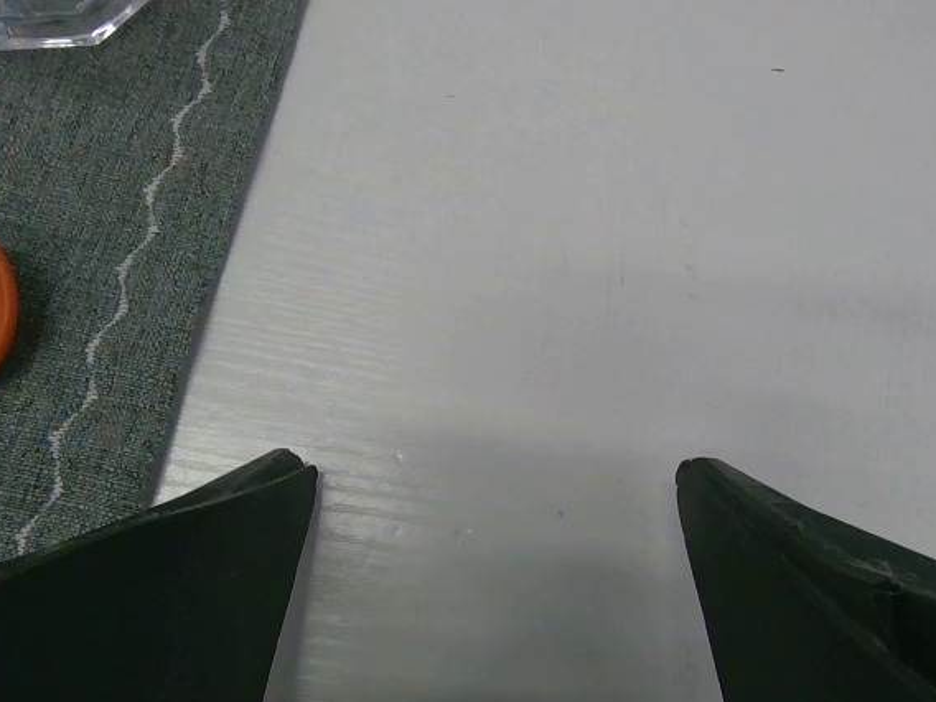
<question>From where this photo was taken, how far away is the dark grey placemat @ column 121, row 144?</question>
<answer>16.9 centimetres</answer>
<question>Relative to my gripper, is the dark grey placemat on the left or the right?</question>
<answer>left</answer>
